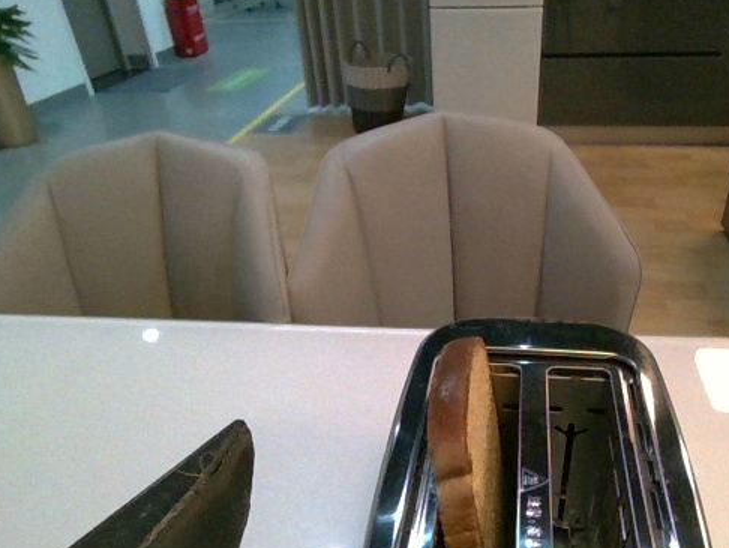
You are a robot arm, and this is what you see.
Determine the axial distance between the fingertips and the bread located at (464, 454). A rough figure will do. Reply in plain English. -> The gripper's remaining advance to be level with the bread located at (464, 454) is 13 centimetres.
